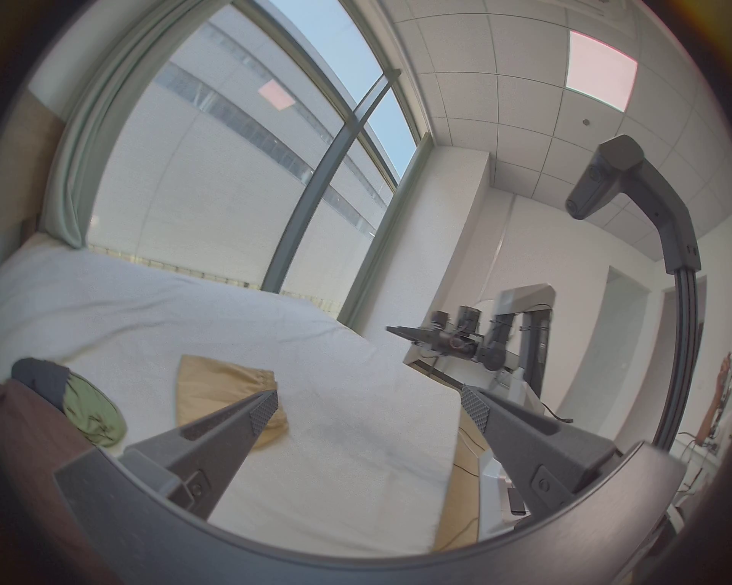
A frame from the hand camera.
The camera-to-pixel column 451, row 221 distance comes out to 2.07 metres.
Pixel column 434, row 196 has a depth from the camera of 2.17 metres.
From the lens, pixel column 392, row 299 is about 2.20 metres away.
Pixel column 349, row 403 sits 0.59 metres from the camera.
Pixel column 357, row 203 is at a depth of 1.93 metres.
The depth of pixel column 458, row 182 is 2.09 metres.
